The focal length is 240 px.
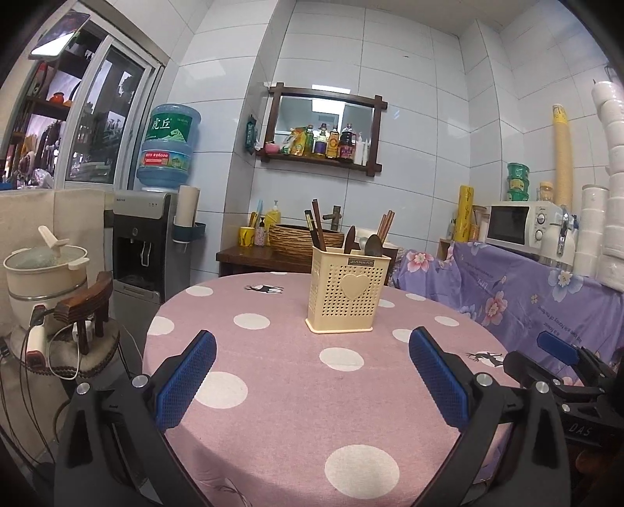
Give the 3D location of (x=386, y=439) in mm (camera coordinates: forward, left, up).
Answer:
(196, -79, -190)

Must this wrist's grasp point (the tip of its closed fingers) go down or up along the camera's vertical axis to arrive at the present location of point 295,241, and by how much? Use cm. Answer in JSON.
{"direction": "up", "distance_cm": 12.5}

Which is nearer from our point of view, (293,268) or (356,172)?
(293,268)

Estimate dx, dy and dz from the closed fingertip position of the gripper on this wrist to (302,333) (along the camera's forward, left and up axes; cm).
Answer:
(29.8, 1.9, -9.8)

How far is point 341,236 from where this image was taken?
3.764 feet

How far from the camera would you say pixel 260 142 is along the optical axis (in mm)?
1371

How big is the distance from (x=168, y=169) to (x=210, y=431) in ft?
3.274

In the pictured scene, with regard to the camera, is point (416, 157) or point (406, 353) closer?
point (406, 353)

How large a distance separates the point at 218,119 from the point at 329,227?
889mm

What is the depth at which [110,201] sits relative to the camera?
0.759 meters

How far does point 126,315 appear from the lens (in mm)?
857

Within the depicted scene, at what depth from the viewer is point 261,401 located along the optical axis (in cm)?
24.1

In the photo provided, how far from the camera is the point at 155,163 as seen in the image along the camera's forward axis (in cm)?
78.4

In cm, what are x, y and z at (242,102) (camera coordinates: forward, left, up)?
(96.2, 34.7, 78.9)

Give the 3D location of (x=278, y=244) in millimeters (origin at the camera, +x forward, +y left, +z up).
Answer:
(1114, 161, 82)

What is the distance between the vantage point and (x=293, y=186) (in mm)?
1431

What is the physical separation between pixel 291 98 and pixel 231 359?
5.212 ft

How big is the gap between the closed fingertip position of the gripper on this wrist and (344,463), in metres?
0.161

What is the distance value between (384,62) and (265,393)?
1972 millimetres

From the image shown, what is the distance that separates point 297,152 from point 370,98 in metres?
0.662

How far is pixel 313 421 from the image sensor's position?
220mm

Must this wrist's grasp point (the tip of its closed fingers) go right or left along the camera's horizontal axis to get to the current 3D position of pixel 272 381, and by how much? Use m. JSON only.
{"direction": "left", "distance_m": 0.052}

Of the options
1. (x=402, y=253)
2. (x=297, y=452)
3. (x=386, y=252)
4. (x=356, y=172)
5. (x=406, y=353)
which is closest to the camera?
(x=297, y=452)

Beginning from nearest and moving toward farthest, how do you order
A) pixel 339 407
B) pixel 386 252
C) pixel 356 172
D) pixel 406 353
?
pixel 339 407
pixel 406 353
pixel 386 252
pixel 356 172

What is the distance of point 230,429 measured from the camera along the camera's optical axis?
188mm

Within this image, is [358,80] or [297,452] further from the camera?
[358,80]

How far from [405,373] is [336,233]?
37.05 inches
